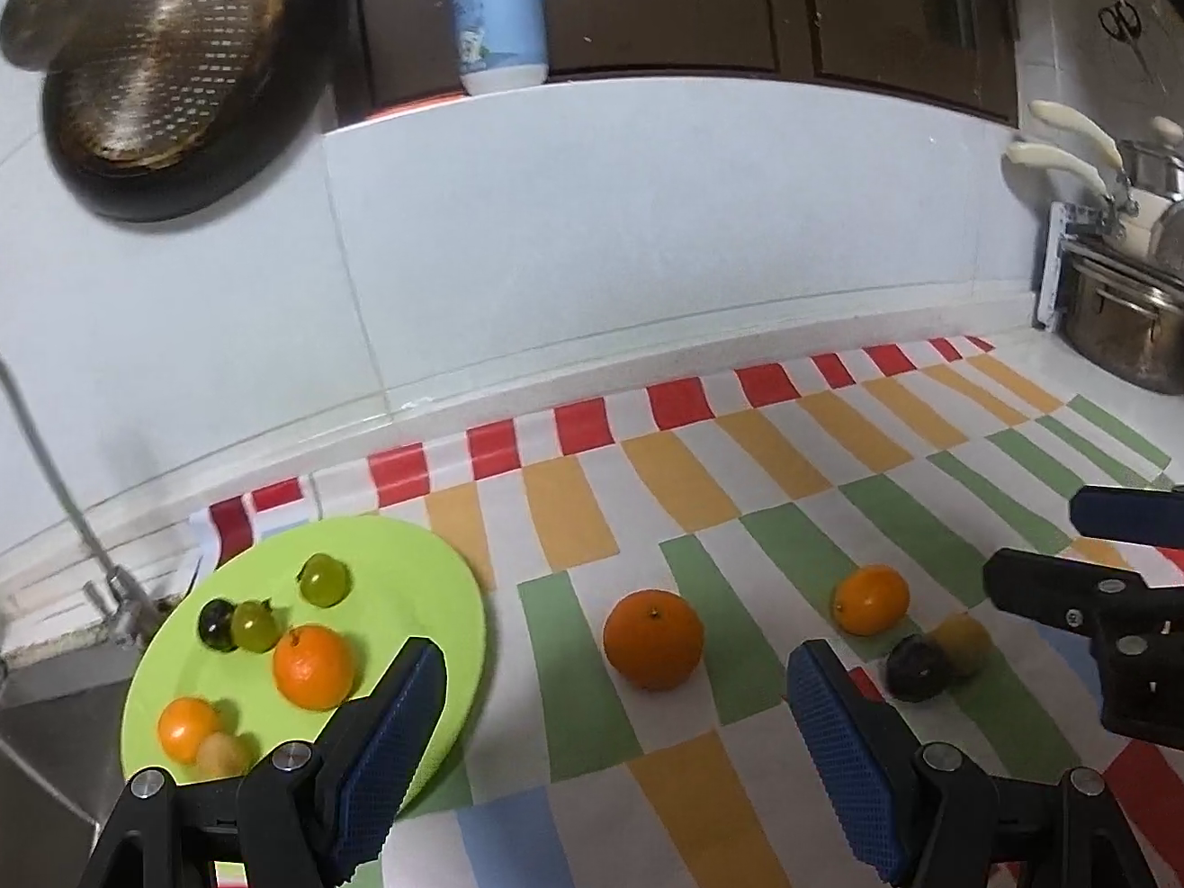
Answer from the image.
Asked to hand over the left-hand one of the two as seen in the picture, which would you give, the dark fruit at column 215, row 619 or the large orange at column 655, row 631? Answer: the dark fruit
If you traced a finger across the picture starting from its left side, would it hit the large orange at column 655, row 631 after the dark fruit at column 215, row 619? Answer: yes
